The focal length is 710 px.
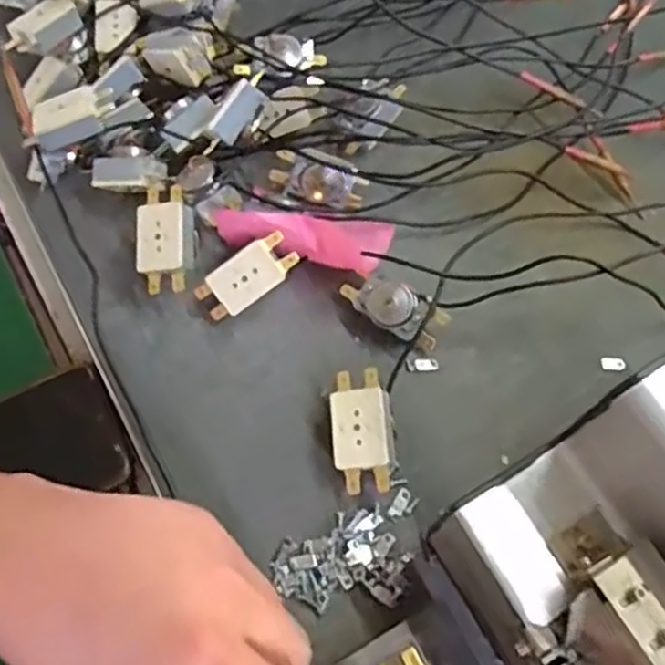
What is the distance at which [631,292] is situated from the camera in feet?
1.323

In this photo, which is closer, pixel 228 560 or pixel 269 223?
pixel 228 560

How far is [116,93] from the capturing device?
0.428 meters

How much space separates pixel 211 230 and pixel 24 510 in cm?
19.3

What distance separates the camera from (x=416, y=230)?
43.3 cm

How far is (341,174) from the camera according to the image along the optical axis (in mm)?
417

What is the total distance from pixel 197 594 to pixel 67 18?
13.87 inches

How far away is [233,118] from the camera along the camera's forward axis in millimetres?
402

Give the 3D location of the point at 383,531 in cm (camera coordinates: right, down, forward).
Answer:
(2.4, 9.7, 37.0)

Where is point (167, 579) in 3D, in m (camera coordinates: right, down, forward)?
(-0.059, 0.086, 0.263)

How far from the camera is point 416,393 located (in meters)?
0.404

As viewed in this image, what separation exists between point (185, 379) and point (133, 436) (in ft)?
0.139

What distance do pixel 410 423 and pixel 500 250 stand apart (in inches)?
4.78

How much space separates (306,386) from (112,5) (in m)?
0.288

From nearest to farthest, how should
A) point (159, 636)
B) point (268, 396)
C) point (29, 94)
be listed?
point (159, 636), point (268, 396), point (29, 94)

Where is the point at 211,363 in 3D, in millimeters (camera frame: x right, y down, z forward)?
(-68, 16, 396)

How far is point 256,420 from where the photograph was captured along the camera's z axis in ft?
1.272

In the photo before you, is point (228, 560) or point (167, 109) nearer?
point (228, 560)

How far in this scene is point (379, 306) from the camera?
1.310 ft

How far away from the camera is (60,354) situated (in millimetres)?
429

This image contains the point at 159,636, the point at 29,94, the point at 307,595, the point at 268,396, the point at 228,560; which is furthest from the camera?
the point at 29,94

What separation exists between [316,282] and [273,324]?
3.7cm
